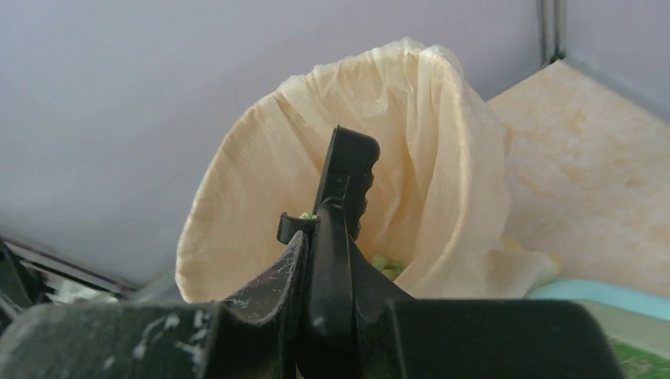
farther of point (632,361) and point (178,25): point (178,25)
point (348,277) z distance from camera: 93 mm
estimated depth of point (590,283): 252 mm
point (572,293) camera depth: 245 mm
